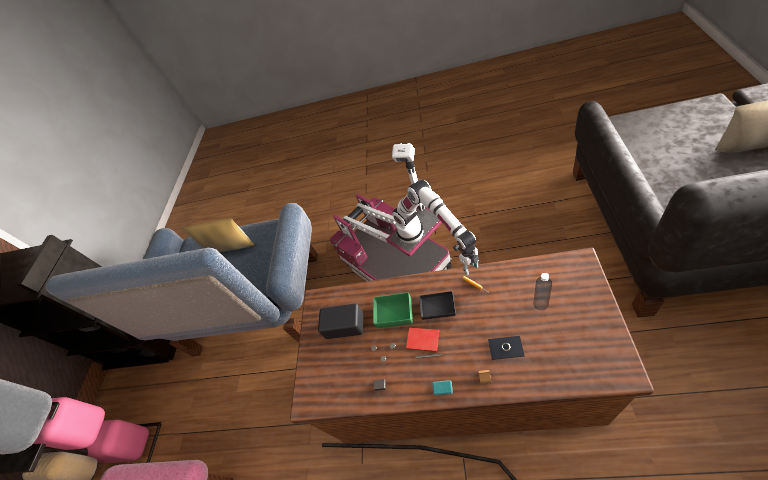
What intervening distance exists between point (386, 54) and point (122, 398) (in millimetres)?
4344

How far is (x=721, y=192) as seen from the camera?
168.3cm

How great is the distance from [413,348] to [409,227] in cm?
73.1

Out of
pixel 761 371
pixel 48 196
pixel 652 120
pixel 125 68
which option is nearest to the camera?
pixel 761 371

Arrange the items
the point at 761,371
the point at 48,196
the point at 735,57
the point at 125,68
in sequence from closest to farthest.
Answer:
the point at 761,371, the point at 48,196, the point at 735,57, the point at 125,68

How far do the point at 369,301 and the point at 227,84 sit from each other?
3.99 meters

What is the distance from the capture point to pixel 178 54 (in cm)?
452.7

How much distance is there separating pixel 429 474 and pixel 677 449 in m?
1.35

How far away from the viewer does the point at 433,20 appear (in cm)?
427.6

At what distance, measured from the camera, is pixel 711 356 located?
2.28 metres

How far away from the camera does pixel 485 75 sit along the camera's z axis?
4.46 m

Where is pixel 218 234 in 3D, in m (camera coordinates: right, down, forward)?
(-1.197, -0.040, 2.791)

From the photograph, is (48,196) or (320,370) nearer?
(320,370)

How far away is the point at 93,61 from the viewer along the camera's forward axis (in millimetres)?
3788

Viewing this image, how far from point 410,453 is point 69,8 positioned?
4.85m

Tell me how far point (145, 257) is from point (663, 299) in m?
3.72

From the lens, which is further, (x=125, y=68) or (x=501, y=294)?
(x=125, y=68)

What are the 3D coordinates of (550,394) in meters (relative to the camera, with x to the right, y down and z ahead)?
(0.724, 0.672, 1.678)

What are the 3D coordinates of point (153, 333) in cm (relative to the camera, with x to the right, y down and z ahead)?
(-154.8, 62.8, 259.1)

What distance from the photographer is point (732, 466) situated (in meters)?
1.98

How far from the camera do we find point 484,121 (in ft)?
13.12

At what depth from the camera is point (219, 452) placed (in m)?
2.68

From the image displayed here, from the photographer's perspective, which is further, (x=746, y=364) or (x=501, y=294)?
(x=746, y=364)
